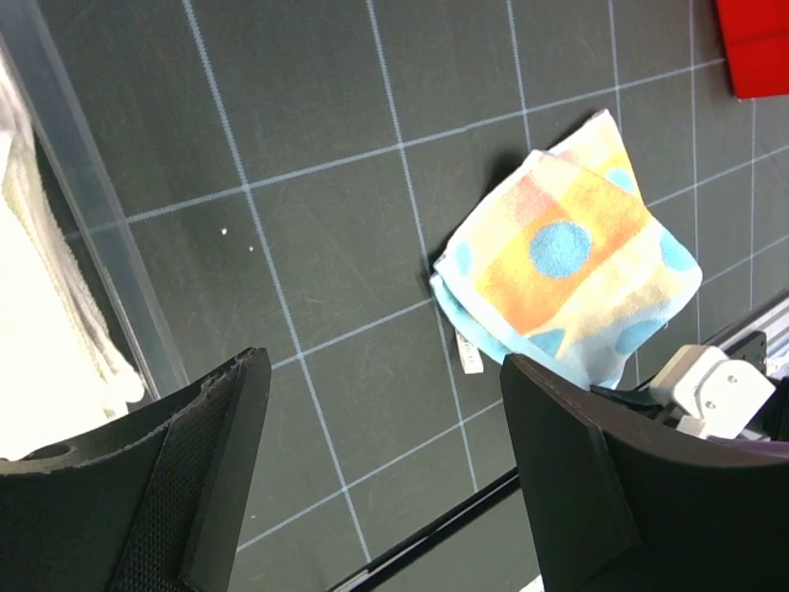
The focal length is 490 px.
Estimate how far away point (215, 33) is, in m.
0.254
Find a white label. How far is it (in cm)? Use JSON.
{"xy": [470, 354], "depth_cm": 37.2}
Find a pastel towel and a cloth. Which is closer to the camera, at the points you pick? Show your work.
Pastel towel: at (562, 274), depth: about 36.0 cm
Cloth: at (69, 382), depth: about 17.9 cm
Compare the depths: 17.9 < 36.0
Closer to the camera: cloth
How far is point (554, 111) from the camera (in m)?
0.373
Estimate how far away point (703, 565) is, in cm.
5.9
